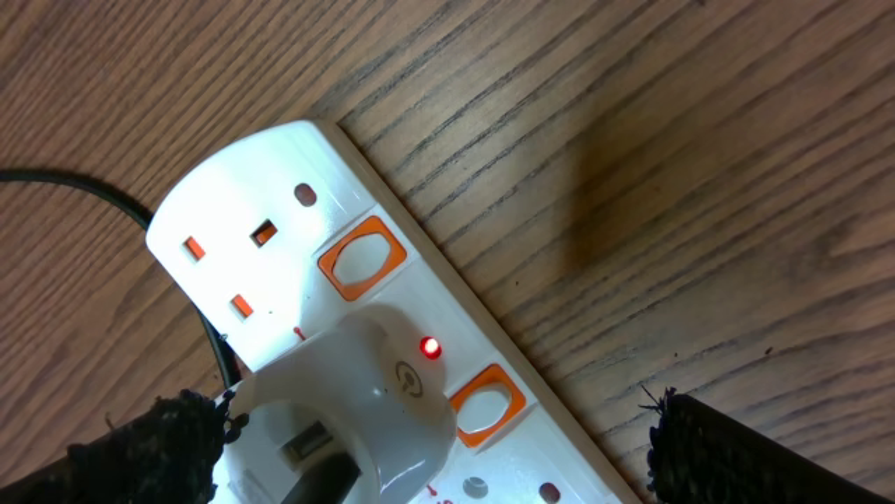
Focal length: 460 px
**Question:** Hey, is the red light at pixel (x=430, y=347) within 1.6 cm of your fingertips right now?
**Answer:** No.

